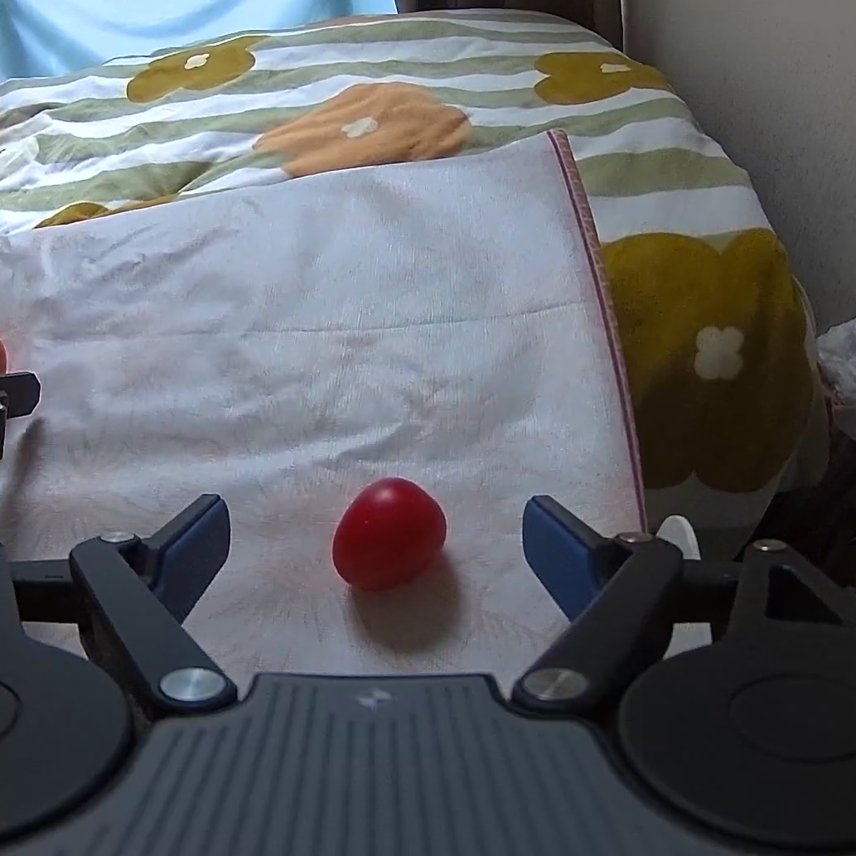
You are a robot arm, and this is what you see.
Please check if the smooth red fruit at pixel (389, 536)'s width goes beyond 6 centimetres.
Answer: No.
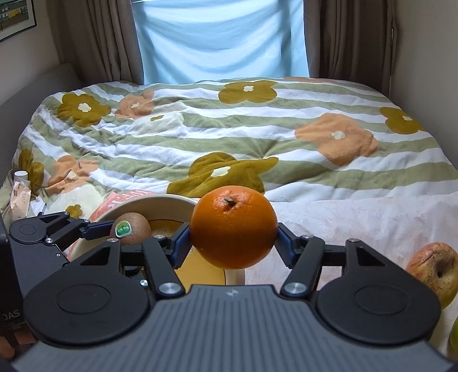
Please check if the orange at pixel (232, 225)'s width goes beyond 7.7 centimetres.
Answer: No.
